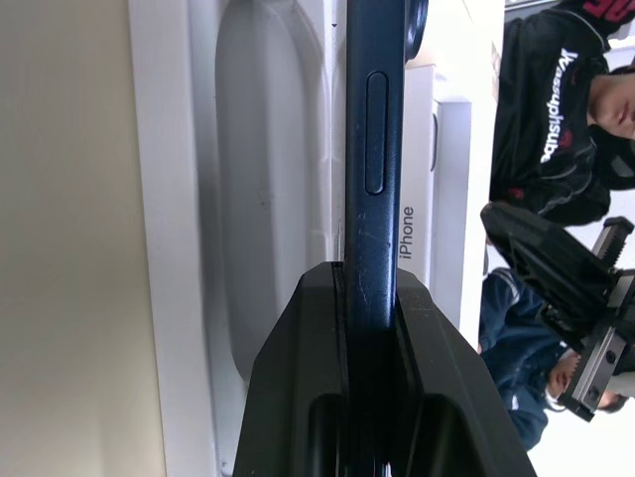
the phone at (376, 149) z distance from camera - 0.069 m
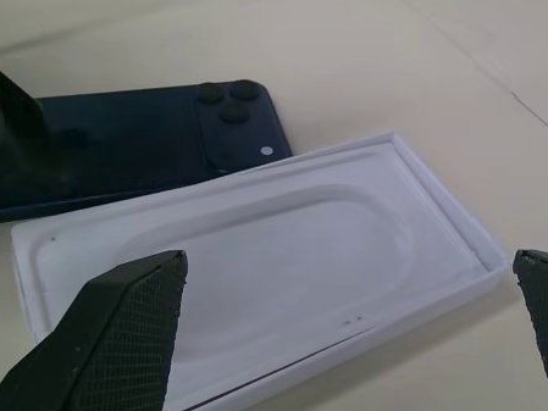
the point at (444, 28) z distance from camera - 0.355 m
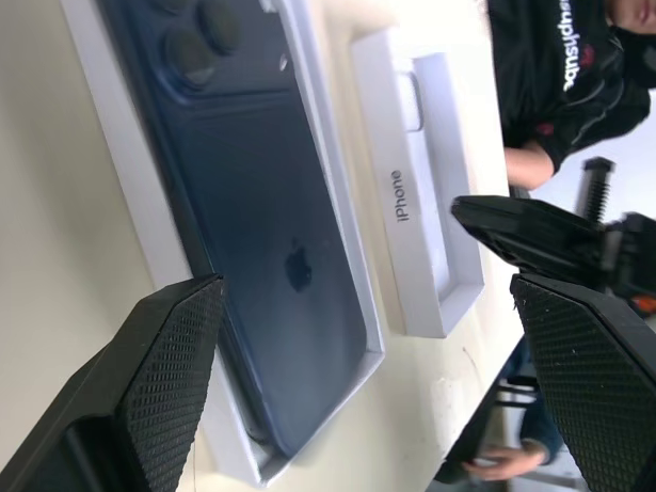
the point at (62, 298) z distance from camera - 0.112 m
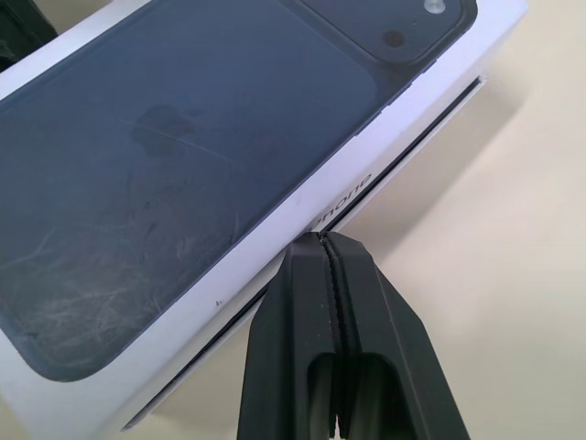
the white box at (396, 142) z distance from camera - 0.098 m
